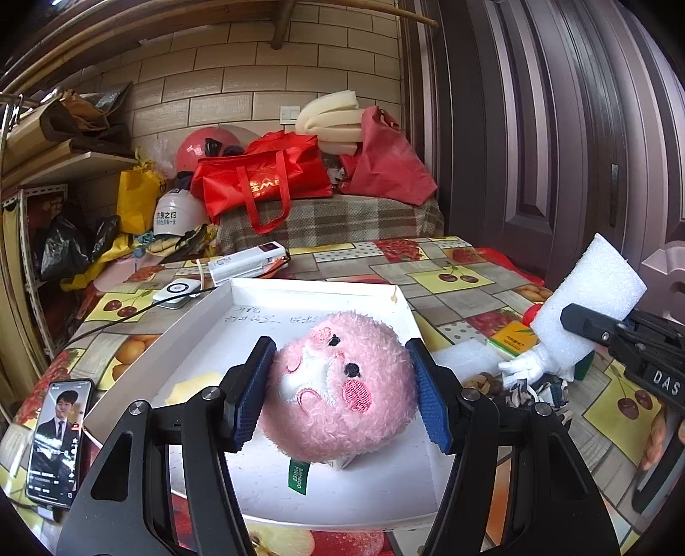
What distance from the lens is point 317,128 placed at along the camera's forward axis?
29.64 inches

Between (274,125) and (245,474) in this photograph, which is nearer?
(245,474)

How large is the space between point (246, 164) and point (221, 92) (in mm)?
499

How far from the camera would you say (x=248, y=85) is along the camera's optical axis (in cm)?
82.0

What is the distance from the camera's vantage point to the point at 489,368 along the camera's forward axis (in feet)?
0.726

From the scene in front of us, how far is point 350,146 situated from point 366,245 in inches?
16.60

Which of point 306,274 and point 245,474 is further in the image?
point 306,274

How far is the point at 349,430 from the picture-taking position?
0.081m

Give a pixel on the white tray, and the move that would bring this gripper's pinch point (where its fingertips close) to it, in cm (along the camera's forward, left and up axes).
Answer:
[317,291], offset (23.4, 3.0, 1.9)

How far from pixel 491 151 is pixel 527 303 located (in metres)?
0.718

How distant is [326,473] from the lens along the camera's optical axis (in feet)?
0.465

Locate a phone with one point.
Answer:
(58,441)

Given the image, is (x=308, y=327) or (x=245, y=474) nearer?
(x=245, y=474)

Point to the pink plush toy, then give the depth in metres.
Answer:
(343, 389), 0.086 metres

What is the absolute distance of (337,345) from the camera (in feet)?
0.319

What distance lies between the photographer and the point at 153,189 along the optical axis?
68.8 centimetres

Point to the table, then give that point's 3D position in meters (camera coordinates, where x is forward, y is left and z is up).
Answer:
(463, 274), at (0.505, -0.257, 0.012)

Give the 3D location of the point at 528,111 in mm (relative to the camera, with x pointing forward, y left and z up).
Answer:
(575, -634, 567)

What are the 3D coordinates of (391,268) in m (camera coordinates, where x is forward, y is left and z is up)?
(0.541, -0.109, 0.024)

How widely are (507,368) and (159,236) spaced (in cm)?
92.6

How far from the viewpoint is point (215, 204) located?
66.1cm
